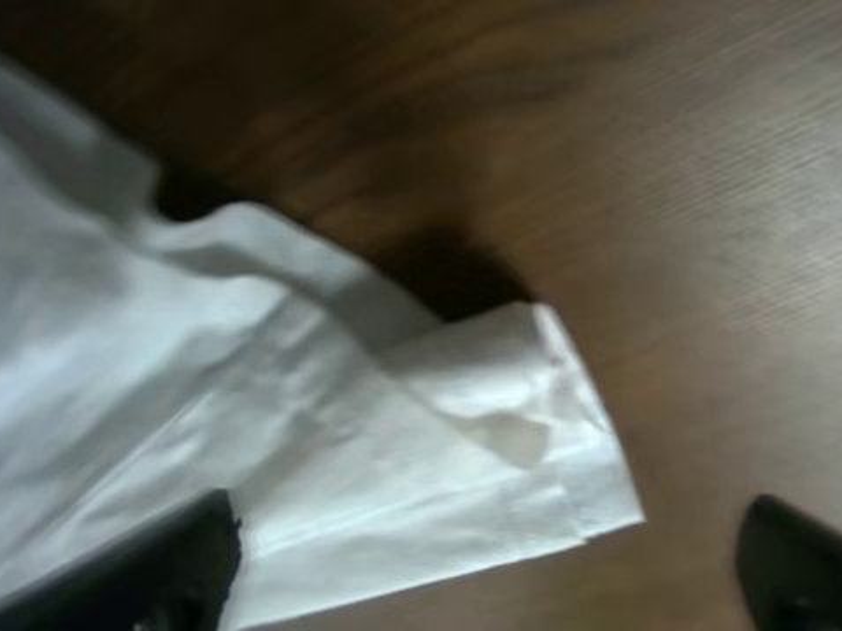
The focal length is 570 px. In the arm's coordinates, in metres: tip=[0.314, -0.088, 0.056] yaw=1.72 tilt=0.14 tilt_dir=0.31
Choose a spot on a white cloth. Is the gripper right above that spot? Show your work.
White cloth: at (174, 360)
Going straight down, the gripper lands at: (483, 314)
Gap right in the image ≈ -0.082 m
Gap up in the image ≈ -0.011 m
Image right, in the arm's axes = (cos(yaw), sin(yaw)) = (cos(1.72), sin(1.72)) = (-0.149, 0.989)
Image up, in the arm's axes = (-sin(yaw), cos(yaw)) = (-0.989, -0.149)
Move = gap right × image right + gap up × image up = -0.082 × (-0.149, 0.989) + (-0.011) × (-0.989, -0.149) = (0.023, -0.079) m
New position = tip + move = (0.314, -0.088) + (0.023, -0.079) = (0.337, -0.167) m
Distance to move = √(0.023² + (-0.079)²) = 0.082 m
Lined up (within 0.02 m)? 0.082 ≥ 0.02, so no
